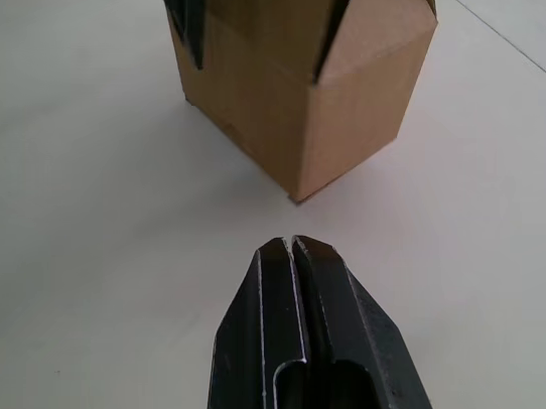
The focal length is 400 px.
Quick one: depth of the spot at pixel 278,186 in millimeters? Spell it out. Two hundred one millimetres
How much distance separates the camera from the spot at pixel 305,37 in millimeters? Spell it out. One hundred thirty-three millimetres
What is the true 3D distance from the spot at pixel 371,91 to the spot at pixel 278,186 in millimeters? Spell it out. Sixty-six millimetres
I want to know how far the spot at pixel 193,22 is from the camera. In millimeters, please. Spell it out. One hundred forty-six millimetres
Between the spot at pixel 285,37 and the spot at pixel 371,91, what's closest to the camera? The spot at pixel 285,37
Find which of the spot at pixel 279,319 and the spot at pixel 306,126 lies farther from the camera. The spot at pixel 306,126
